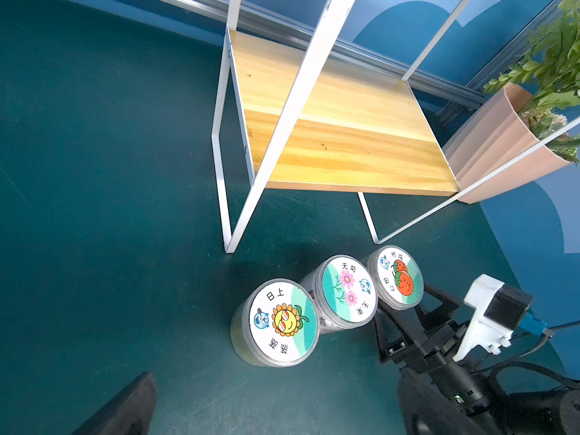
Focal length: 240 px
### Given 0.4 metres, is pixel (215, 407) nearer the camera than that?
Yes.

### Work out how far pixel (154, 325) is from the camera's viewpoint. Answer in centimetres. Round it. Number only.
26

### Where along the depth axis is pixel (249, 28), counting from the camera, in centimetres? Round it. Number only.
47

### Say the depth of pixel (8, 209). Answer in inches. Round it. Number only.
10

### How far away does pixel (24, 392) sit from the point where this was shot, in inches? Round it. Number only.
8

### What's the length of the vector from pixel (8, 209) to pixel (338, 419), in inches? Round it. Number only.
18

